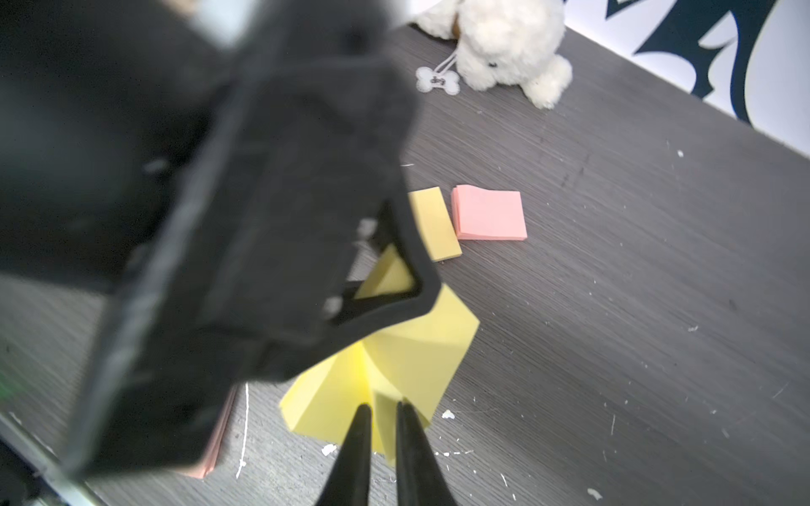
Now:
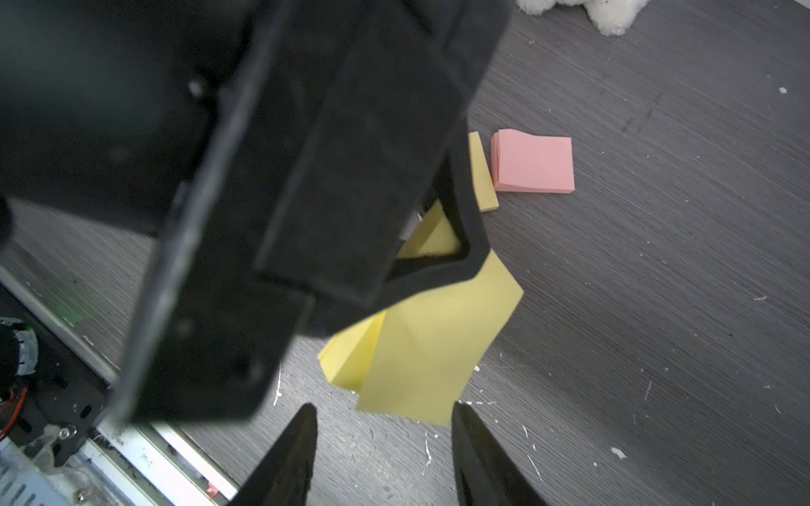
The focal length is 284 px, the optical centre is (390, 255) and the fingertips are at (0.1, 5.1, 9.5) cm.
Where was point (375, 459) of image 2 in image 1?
out of view
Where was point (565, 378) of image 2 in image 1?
[536, 419]
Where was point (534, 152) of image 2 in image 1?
[489, 204]
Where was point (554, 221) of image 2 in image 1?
[513, 266]
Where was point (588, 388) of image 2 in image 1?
[559, 427]
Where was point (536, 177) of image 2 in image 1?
[493, 226]
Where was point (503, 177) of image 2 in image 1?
[464, 226]
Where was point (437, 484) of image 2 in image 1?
out of view
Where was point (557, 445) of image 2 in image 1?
[536, 491]
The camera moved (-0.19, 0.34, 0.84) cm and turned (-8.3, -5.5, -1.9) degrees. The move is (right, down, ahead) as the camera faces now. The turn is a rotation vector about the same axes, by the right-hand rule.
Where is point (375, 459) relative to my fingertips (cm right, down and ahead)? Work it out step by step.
In image 1: out of view, so can't triangulate
Estimated depth ~ 24.0 cm
Right of the camera ~ -1.2 cm
Down from the camera ~ 16.1 cm
From the fingertips = (right, down, depth) - fingertips = (-1.2, 16.1, 24.0) - (0.1, 5.1, 9.5) = (-1.3, 11.0, 14.5) cm
Is that point where the fingertips would close? no
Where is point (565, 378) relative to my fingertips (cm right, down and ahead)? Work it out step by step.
In image 1: (536, 419)
Lens distortion: small, but non-square pixels can throw off triangulation
Estimated depth ~ 24.8 cm
Right of the camera ~ 15.4 cm
Down from the camera ~ 10.1 cm
From the fingertips = (right, down, depth) - fingertips = (15.4, 10.1, 24.8) - (0.1, 5.1, 9.5) = (15.3, 5.0, 15.3) cm
Is that point where the fingertips would close? no
